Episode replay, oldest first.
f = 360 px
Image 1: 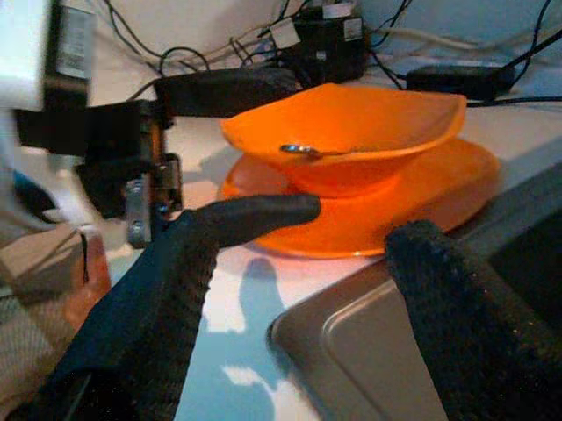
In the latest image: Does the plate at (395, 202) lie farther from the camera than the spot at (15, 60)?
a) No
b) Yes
b
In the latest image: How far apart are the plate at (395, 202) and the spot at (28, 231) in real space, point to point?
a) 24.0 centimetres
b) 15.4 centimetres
a
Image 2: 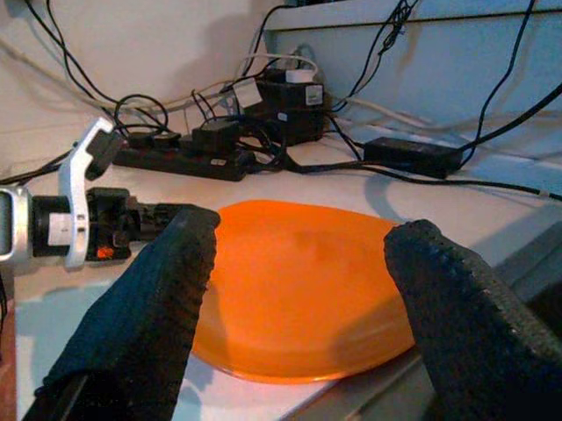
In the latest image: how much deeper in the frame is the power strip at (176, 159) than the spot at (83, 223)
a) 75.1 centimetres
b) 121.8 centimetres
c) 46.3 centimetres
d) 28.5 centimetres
d
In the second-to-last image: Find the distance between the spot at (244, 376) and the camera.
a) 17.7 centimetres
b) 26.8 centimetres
a
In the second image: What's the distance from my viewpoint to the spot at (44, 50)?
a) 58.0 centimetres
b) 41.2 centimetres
a
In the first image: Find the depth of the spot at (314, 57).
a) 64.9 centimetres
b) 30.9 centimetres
a
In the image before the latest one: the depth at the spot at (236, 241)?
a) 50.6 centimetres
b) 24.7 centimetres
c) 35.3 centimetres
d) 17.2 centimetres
d
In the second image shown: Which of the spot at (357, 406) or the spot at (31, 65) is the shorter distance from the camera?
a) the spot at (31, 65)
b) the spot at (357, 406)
b
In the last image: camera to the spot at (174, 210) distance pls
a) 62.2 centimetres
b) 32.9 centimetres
b
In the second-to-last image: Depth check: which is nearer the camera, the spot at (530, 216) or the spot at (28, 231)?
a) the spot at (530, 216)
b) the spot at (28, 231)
b
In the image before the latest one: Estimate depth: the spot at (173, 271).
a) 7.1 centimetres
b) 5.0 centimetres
a
